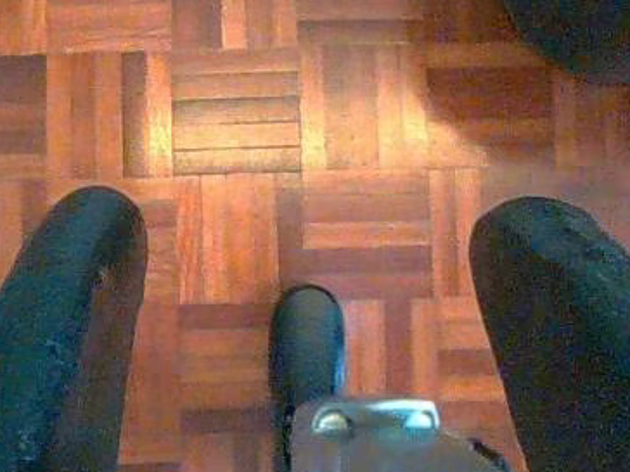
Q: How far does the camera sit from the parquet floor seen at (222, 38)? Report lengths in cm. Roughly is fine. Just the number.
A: 65
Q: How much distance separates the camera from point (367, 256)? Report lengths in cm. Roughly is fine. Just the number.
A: 66
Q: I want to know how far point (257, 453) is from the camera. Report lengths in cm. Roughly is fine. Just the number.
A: 65
